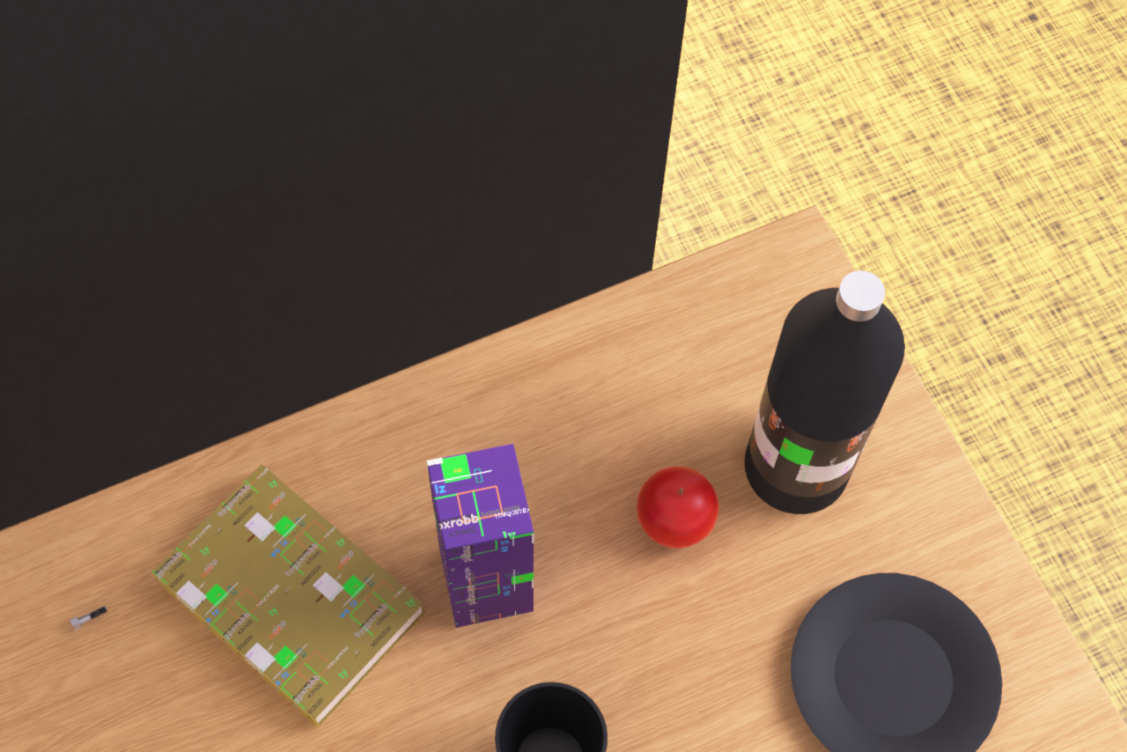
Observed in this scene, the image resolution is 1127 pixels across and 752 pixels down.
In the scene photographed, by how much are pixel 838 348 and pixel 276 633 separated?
49.3cm

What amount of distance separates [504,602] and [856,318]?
1.217ft

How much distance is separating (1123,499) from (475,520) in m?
1.215

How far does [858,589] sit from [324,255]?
0.709m

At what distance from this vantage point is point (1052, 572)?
2108mm

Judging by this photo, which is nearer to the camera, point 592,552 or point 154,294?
point 592,552

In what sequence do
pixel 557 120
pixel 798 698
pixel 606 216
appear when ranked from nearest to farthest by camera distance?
1. pixel 798 698
2. pixel 557 120
3. pixel 606 216

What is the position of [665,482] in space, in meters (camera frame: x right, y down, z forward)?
(0.080, 0.084, 1.360)

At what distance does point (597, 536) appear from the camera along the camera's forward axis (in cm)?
140.0

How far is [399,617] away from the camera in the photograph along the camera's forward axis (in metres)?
1.343

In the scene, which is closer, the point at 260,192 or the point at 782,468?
the point at 782,468

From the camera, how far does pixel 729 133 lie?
2.367 meters

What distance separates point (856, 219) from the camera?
2.313 metres

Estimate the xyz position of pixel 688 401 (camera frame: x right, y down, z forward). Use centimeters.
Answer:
(10.5, 2.1, 145.3)

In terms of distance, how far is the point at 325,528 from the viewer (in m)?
1.373

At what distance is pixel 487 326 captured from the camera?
211.1cm

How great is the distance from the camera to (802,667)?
134.4 cm
